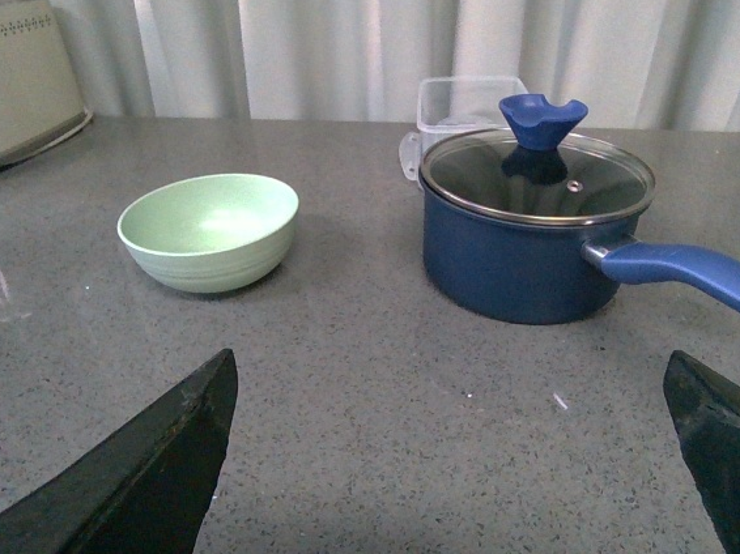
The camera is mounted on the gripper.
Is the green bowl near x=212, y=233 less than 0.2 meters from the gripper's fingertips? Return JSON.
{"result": false}
